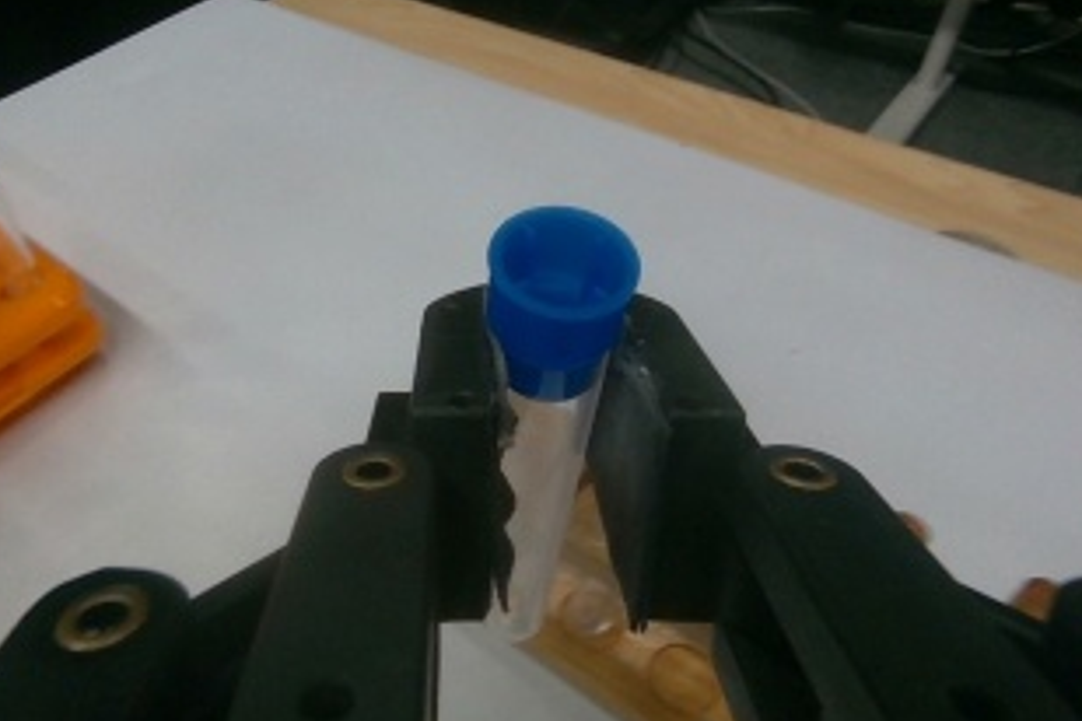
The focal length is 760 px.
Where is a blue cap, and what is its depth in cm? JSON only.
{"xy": [565, 257], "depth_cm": 7.3}
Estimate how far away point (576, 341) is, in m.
0.07
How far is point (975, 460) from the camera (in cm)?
27.7
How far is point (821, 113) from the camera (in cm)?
155.7
